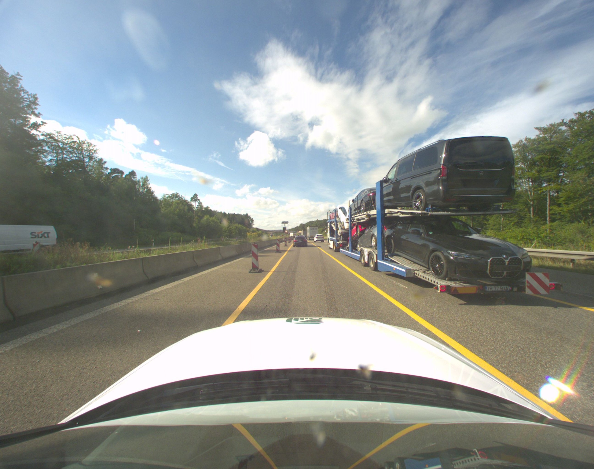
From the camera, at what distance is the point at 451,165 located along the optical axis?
4.96 meters

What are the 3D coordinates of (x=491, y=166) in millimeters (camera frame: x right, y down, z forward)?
(4195, -1455, 4905)

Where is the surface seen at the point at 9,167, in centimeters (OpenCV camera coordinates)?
(-2695, -595, 2052)

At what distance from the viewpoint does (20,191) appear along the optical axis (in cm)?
2163

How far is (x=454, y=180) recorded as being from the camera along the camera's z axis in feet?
16.2

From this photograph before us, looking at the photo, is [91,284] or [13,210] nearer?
[91,284]

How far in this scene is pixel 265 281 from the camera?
736cm

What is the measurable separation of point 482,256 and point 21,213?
116 feet

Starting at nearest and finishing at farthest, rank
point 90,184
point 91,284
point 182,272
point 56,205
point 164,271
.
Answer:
point 91,284
point 164,271
point 182,272
point 56,205
point 90,184

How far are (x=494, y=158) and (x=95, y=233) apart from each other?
40514 millimetres

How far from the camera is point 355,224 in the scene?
13719 mm

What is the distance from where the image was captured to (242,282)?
7262 mm

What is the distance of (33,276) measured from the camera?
4.58 meters

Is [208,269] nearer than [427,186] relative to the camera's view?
No

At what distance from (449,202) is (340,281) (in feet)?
12.1

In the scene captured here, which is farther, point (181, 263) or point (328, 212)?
point (328, 212)

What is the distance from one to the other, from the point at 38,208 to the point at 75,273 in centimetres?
2723

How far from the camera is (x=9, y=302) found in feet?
13.6

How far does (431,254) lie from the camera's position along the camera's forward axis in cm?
571

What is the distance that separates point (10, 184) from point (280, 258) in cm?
2693

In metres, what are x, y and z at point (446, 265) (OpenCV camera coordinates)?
(3.35, 0.74, 5.15)

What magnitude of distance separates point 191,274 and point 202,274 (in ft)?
1.32

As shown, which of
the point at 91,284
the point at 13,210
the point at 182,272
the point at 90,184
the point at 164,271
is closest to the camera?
the point at 91,284
